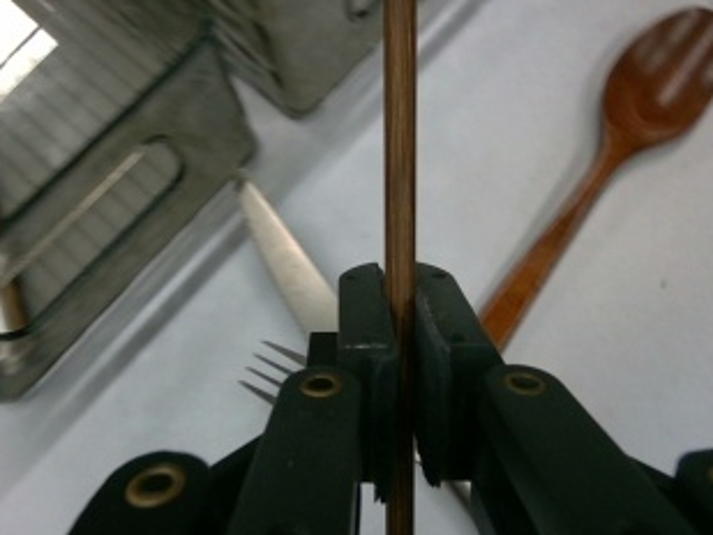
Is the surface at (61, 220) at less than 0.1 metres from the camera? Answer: no
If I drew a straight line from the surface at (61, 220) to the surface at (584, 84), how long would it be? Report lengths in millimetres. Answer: 213 millimetres
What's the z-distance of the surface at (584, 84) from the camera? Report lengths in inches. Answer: 8.7 inches
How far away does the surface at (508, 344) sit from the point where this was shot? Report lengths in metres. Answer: 0.196 metres
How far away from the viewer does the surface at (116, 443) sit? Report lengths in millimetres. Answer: 191 millimetres
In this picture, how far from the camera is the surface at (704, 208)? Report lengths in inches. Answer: 8.1 inches
